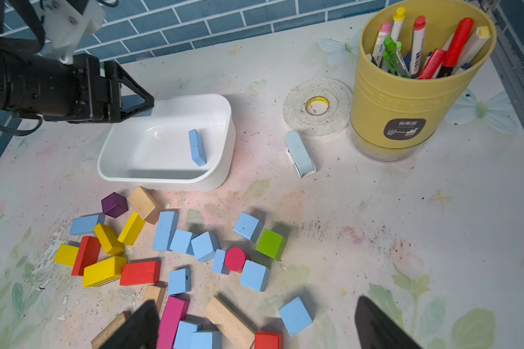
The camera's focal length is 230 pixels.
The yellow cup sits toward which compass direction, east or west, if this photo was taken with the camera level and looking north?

east

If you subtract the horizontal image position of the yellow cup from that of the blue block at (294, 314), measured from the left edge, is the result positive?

no

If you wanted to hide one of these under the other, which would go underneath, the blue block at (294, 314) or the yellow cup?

the blue block

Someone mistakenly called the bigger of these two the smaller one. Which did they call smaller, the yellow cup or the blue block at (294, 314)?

the yellow cup

